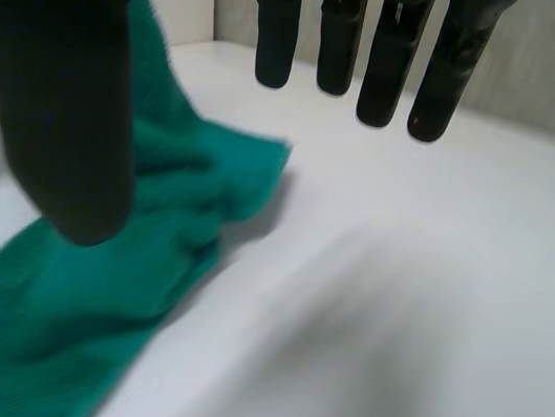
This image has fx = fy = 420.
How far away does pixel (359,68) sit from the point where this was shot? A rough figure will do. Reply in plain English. From where the picture was taken, pixel (359,68) is about 0.75 metres away.
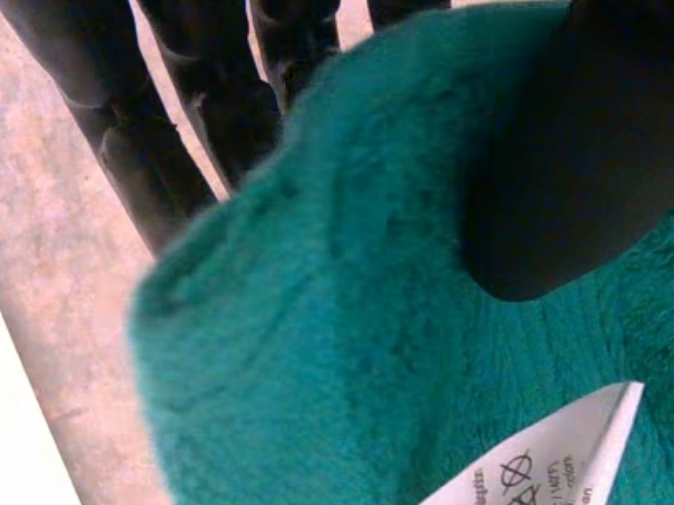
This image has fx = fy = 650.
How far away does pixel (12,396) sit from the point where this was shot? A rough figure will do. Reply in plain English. From where the picture was taken, pixel (12,396) is about 0.61 metres away.
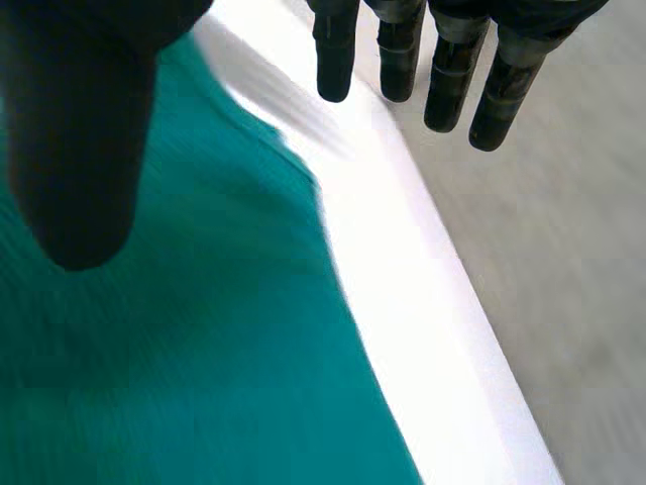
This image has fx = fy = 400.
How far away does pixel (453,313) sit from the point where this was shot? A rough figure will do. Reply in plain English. From where the picture was taken, pixel (453,313) is about 0.51 metres away.
